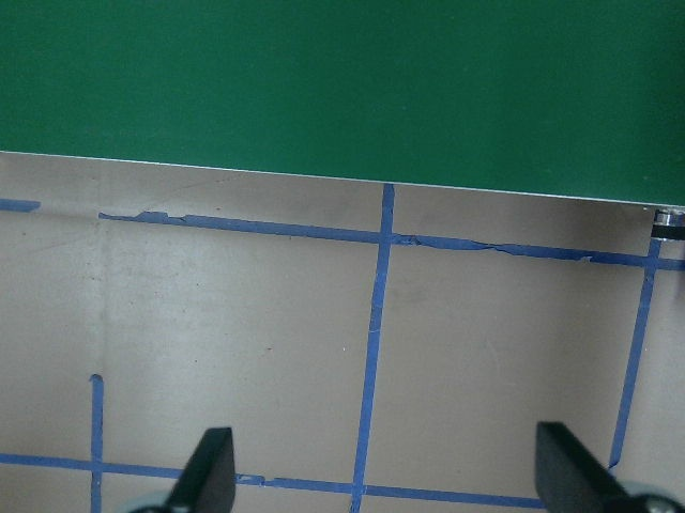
If I'm looking through this camera, how far away is the surface at (359, 466)?
(1) 732mm (2) 467mm
-> 2
Distance from camera: which is greater, the surface at (24, 251) or the surface at (453, 171)?
(1) the surface at (24, 251) (2) the surface at (453, 171)
-> 1
How far does the camera sit from the surface at (442, 456)?
(1) 298mm (2) 466mm
-> 2
Is the camera closer to the surface at (99, 350) than to the surface at (656, 66)?
(1) Yes (2) No
-> 2
quick q: the surface at (606, 233) under 180mm from the cam?
(1) Yes (2) No
-> 2
